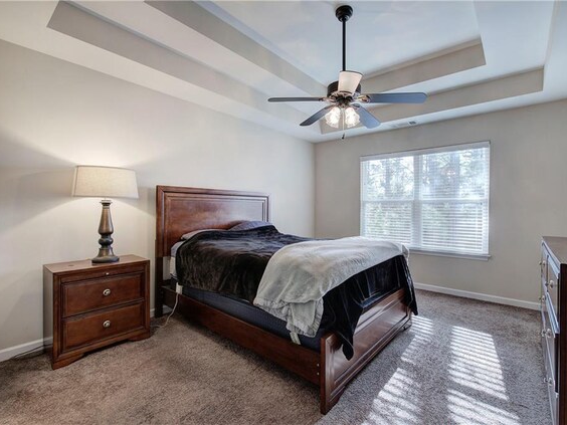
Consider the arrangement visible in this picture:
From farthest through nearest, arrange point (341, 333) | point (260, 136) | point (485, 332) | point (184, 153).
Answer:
point (260, 136) → point (184, 153) → point (485, 332) → point (341, 333)

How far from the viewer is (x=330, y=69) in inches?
131

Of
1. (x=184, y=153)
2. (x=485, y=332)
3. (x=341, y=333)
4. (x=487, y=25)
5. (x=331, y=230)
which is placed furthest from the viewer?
(x=331, y=230)

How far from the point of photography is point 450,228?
384cm

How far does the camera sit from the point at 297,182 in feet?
16.7

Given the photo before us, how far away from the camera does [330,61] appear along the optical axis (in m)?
3.14

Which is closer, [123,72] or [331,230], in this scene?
[123,72]

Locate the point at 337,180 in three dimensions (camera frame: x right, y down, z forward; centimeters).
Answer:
(100, -59, 514)

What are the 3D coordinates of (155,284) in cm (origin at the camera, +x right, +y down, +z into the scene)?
(-143, 81, 321)

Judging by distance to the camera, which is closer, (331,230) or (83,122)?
(83,122)

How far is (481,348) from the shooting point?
2.39 m

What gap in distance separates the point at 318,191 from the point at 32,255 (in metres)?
4.16

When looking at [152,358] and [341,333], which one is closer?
[341,333]

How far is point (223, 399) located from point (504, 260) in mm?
3622

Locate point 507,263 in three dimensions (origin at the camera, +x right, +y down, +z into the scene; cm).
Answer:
(282, 65, 342)

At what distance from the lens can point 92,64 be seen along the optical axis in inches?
105

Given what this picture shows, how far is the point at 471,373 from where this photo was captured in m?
2.03

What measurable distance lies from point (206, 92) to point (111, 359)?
108 inches

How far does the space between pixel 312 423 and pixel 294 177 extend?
3882mm

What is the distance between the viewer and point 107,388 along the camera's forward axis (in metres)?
1.93

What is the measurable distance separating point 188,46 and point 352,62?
1.77 meters

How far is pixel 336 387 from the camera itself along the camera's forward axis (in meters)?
1.74

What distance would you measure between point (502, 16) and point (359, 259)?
216 centimetres
